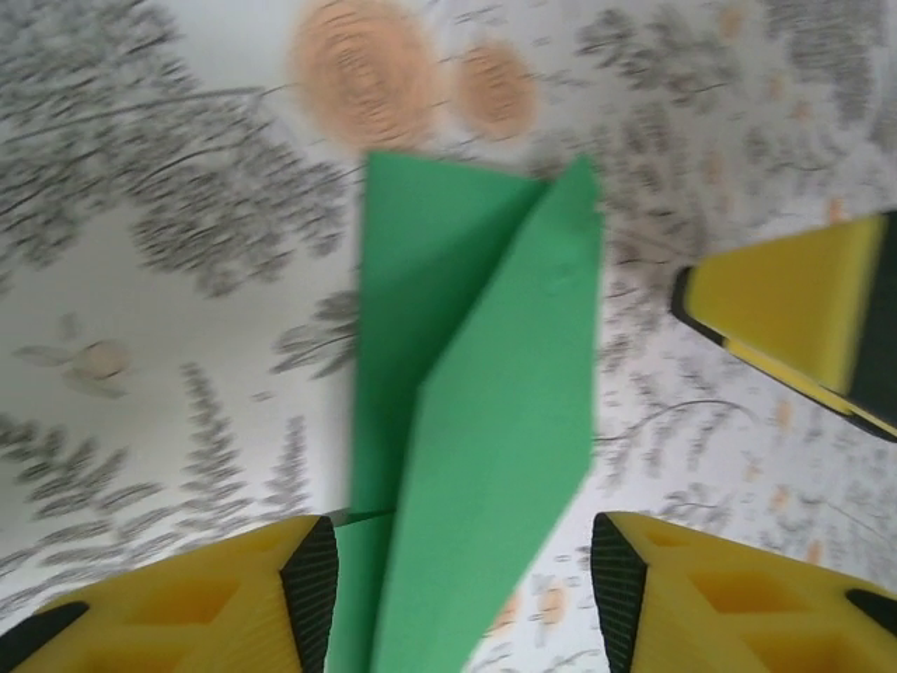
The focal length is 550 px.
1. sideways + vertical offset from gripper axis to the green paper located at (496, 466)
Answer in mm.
In the gripper's frame, pointing the fingers straight at the green paper located at (496, 466) calls for a shift of 11 millimeters to the right and 34 millimeters down.
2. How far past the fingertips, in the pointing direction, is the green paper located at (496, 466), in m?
The green paper located at (496, 466) is 0.061 meters ahead.
